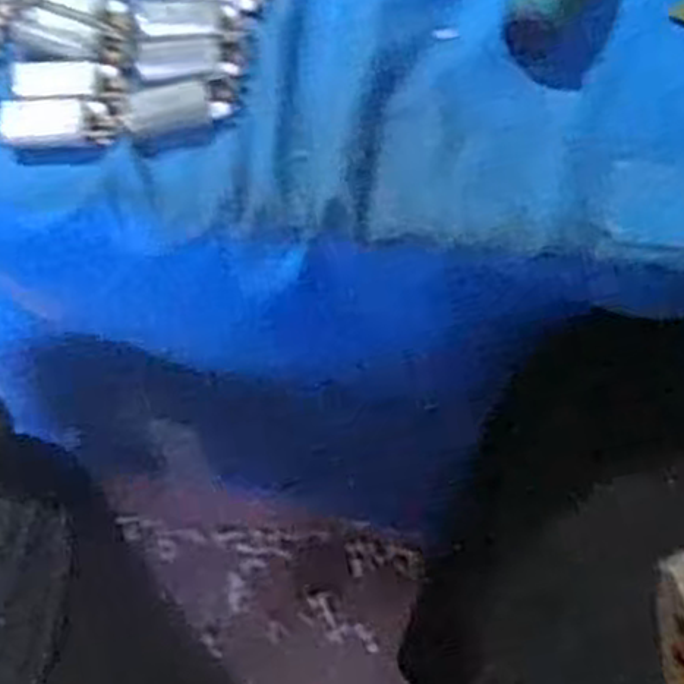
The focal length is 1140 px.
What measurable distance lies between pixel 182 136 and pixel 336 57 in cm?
7.6

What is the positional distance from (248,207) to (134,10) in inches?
4.38

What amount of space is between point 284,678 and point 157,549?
0.512 ft

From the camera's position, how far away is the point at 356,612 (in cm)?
102.5

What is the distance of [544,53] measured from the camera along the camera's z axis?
0.492 m

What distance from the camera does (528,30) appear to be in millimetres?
489

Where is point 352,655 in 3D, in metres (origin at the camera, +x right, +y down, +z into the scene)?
(0.008, 0.273, 1.014)

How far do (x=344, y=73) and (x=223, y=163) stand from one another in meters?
0.067

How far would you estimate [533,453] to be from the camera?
627 millimetres

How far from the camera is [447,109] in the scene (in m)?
0.489

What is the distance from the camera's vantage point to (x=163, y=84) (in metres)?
0.473

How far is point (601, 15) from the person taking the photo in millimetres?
510

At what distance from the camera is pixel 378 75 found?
0.488 m

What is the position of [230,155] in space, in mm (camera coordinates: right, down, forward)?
(-46, -78, 468)

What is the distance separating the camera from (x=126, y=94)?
1.547ft

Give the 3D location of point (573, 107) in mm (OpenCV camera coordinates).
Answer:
(101, -103, 491)
